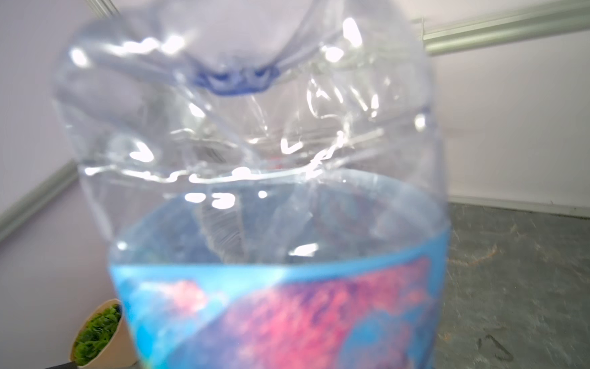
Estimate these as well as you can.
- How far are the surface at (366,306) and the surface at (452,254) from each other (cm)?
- About 47.5 centimetres.
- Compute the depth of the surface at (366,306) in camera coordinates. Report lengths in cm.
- About 15.6 centimetres.
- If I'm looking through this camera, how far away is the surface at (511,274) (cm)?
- About 44.6 centimetres.
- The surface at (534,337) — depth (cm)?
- About 38.0 centimetres.
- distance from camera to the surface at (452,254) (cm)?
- About 50.5 centimetres.
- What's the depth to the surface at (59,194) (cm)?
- About 57.2 centimetres.
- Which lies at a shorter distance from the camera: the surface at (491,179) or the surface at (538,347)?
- The surface at (538,347).
